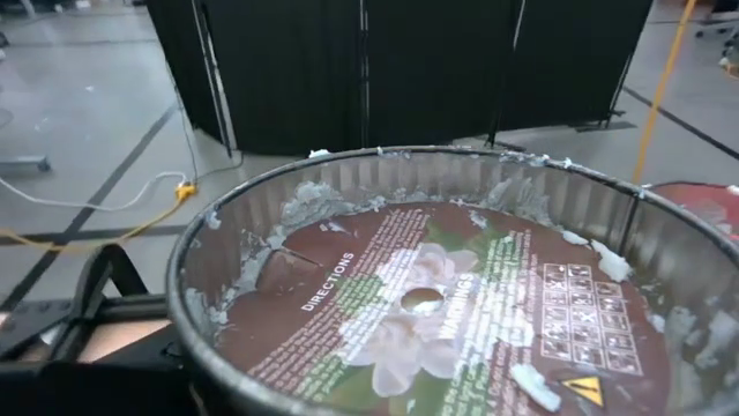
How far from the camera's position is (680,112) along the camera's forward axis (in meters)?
2.625

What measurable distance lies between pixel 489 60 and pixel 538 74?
0.352 m

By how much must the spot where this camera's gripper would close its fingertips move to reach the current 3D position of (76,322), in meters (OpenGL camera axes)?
(-0.306, -0.091, -0.260)

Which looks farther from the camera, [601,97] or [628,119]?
[628,119]

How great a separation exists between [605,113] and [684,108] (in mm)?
740

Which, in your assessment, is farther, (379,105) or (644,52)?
(644,52)

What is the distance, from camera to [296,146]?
7.556 ft

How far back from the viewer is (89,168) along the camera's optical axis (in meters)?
2.293

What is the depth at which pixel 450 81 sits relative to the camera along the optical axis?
6.819 feet

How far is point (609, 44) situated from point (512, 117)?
26.14 inches

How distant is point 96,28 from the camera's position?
5016 millimetres

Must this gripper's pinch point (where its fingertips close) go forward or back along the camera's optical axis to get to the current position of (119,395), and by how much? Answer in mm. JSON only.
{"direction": "back", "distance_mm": 65}

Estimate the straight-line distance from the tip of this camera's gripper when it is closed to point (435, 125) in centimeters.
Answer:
220.7

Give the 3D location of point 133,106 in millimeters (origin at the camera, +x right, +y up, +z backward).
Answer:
(-1953, 861, -3022)

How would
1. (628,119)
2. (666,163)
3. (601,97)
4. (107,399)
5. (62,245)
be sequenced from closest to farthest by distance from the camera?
1. (107,399)
2. (62,245)
3. (666,163)
4. (601,97)
5. (628,119)

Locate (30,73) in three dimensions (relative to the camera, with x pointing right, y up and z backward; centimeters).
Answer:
(-339.2, 137.8, -367.2)

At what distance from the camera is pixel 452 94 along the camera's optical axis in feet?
6.967

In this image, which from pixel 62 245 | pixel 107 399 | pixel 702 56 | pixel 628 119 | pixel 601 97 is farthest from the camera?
pixel 702 56

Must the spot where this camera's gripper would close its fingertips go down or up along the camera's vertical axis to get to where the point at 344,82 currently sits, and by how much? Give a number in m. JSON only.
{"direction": "up", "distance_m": 0.717}

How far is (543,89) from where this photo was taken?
7.361 feet

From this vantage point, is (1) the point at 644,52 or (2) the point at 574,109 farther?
(1) the point at 644,52

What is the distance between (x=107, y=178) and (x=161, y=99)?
1.209m

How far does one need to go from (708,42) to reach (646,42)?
2.015 ft

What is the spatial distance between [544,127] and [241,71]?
1.932m

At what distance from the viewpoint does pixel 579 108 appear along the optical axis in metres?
2.389

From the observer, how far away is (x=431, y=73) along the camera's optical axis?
2025 mm

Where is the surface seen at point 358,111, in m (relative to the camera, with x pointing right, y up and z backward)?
(-0.079, 0.566, -2.097)
